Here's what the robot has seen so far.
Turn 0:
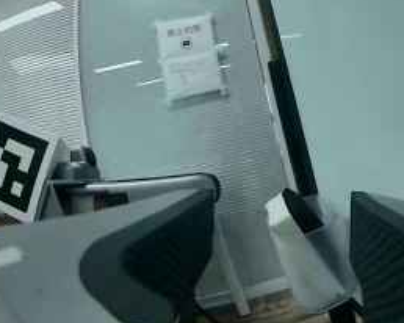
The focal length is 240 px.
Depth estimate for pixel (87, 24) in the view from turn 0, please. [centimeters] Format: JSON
{"value_cm": 129}
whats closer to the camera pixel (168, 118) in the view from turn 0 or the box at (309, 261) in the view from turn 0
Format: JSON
{"value": "box at (309, 261) in the view from turn 0"}
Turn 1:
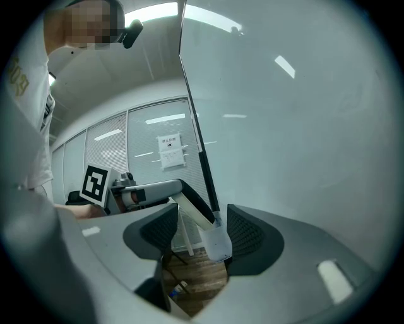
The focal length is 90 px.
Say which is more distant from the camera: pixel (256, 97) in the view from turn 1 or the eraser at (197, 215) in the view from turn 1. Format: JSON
{"value": "eraser at (197, 215) in the view from turn 1"}
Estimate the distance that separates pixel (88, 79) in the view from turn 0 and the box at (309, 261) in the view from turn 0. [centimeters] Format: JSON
{"value_cm": 147}
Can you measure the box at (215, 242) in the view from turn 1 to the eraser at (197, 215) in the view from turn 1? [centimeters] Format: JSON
{"value_cm": 8}
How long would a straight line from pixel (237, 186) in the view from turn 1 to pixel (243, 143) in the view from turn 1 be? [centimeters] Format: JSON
{"value_cm": 7}
